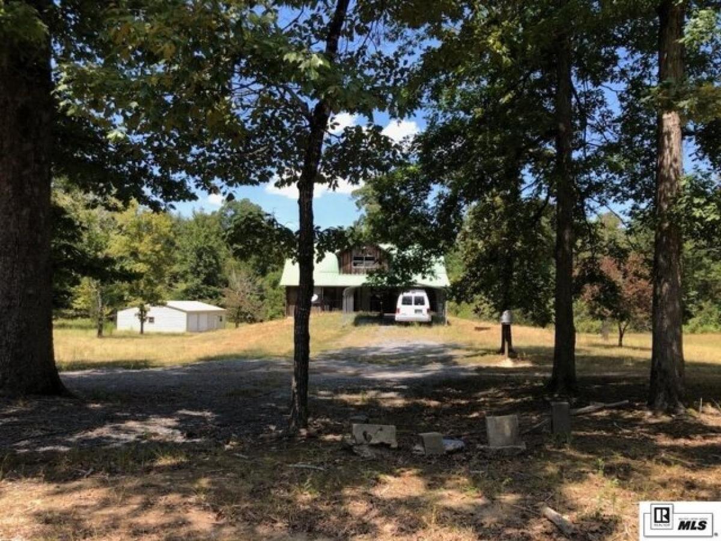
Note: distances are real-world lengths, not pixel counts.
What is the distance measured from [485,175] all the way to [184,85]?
8381 mm

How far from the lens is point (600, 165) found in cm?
1134

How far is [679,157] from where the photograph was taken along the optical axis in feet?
29.0

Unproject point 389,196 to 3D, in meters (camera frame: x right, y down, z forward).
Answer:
(0.59, -1.52, 12.35)

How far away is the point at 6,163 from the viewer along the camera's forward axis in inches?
346

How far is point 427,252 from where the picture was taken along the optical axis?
12625mm

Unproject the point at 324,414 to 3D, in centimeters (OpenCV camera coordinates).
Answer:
(-56, 220, 919)

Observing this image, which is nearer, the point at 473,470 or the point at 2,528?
the point at 2,528

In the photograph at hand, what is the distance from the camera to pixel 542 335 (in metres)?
33.2

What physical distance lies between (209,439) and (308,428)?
115cm

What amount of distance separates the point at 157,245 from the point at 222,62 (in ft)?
135

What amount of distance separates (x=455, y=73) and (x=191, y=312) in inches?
1938

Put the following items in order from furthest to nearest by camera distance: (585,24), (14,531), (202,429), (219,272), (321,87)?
(219,272) → (585,24) → (202,429) → (321,87) → (14,531)

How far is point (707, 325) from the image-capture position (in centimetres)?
4769

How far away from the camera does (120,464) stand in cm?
538

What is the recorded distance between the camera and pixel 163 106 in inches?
203

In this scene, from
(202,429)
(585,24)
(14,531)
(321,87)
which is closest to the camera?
(14,531)

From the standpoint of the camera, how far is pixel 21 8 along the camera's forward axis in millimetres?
5898

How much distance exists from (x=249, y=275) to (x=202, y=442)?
183 ft

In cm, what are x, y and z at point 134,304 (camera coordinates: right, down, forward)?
(-1686, 253, 4481)

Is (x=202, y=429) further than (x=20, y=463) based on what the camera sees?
Yes

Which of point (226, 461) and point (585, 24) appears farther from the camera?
point (585, 24)

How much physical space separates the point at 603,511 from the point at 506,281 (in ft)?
33.3
